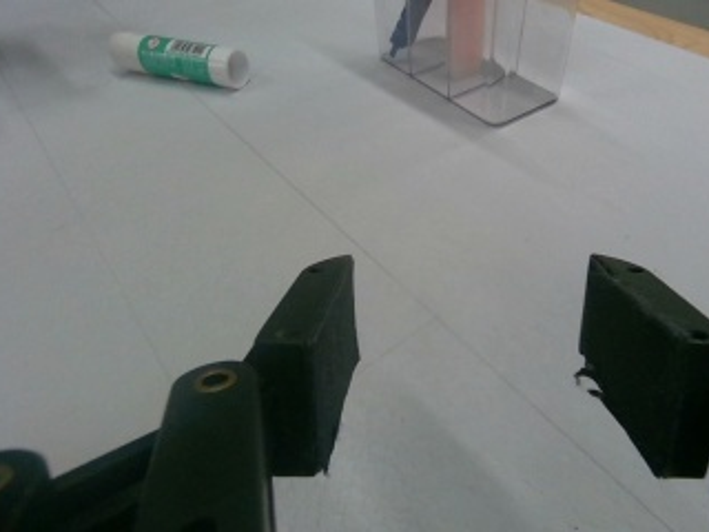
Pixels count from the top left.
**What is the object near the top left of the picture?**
It is a glue stick lying on its side.

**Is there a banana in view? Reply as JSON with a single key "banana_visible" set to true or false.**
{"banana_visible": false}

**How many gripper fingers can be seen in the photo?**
There are two gripper fingers in view.

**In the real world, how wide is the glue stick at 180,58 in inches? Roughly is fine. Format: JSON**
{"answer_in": 1}

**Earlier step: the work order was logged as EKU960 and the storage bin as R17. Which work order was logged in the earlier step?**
Work order EKU960.

